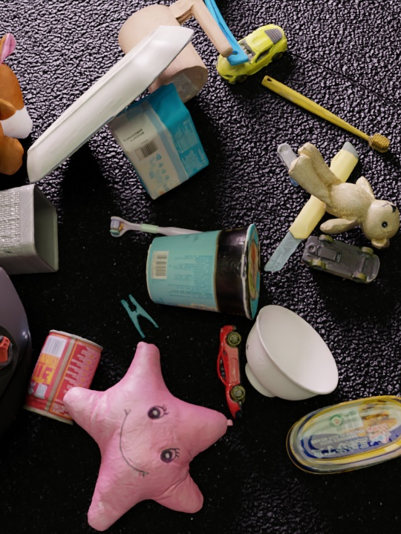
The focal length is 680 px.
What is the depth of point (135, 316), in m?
0.818
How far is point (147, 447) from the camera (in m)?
0.714
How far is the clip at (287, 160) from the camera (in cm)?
87.2
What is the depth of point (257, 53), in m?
0.901
